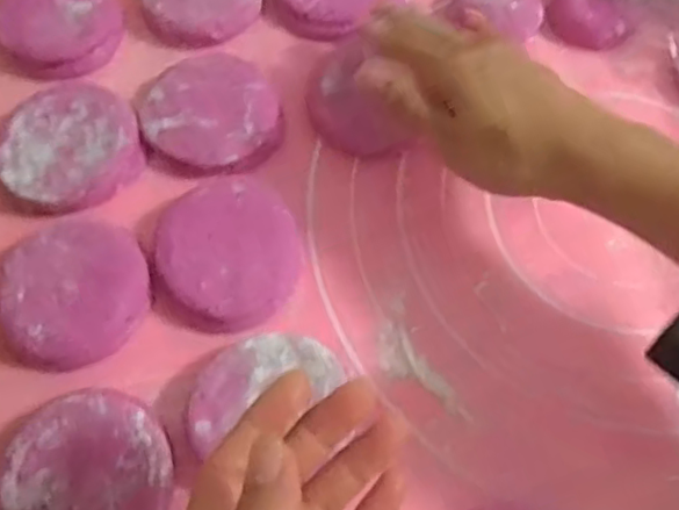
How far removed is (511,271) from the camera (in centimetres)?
37.4

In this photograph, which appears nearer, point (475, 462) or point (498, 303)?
point (475, 462)

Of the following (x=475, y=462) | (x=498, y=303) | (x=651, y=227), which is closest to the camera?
(x=651, y=227)

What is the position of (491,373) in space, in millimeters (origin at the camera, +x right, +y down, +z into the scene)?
(74, 58, 351)

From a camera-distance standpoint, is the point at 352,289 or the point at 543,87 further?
the point at 352,289

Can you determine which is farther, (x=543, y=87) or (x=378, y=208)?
(x=378, y=208)

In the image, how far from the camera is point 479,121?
1.032 ft

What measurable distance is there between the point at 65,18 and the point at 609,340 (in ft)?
1.150

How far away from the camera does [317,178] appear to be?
1.305 feet

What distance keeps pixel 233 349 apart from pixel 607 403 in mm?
179

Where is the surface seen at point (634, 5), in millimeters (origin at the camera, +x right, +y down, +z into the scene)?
(182, -154, 438)

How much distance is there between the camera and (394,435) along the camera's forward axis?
25.0 centimetres

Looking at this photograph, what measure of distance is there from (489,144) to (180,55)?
0.217 meters

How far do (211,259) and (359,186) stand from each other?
93mm

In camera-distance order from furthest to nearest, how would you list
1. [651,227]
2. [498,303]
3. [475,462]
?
[498,303] → [475,462] → [651,227]

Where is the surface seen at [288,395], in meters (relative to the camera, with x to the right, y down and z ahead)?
(-0.017, 0.048, 0.246)

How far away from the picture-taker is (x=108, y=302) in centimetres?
34.5

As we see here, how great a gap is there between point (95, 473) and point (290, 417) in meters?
0.117

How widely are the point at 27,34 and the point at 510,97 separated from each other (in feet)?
0.915

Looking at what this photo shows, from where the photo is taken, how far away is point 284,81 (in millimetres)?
423

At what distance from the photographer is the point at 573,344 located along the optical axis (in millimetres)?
354

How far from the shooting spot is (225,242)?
0.362 metres

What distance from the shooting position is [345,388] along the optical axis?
0.830ft
